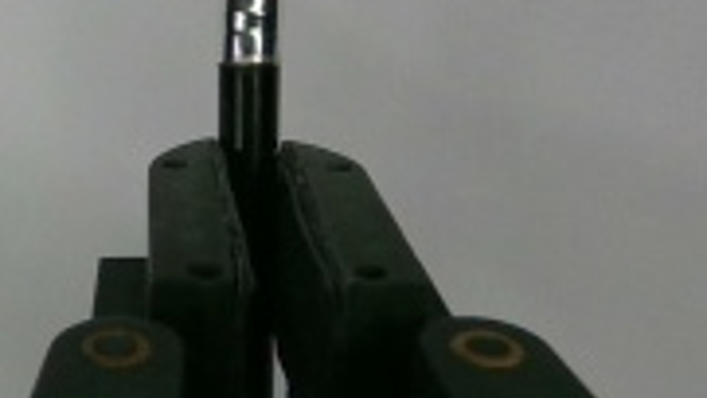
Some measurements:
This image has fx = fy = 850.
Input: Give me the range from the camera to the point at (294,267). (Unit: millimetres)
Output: 90 mm.
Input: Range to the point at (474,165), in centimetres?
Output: 16.5 cm.
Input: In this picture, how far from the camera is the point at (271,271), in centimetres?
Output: 10.1 cm.
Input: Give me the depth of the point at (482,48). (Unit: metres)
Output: 0.168 m.
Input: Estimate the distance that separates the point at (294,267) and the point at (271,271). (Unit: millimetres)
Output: 11 mm.
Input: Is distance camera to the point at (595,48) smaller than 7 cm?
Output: No.
